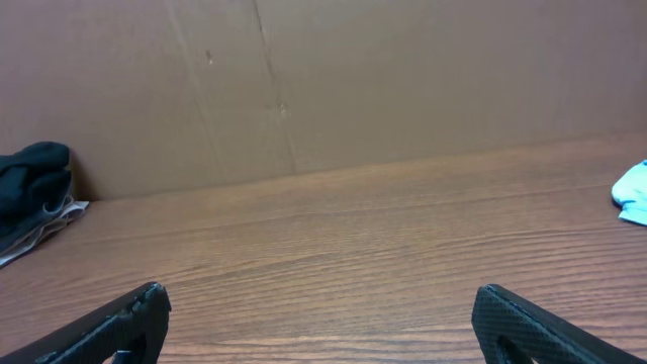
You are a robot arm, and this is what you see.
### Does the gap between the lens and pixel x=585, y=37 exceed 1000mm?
Nope

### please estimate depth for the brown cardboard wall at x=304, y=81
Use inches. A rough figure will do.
Around 22in

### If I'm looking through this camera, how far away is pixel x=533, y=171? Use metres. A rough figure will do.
Around 0.50m

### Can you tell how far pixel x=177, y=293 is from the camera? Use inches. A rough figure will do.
Around 15in

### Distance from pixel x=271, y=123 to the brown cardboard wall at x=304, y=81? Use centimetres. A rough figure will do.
Around 10cm

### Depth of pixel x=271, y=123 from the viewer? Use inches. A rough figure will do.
Around 24in

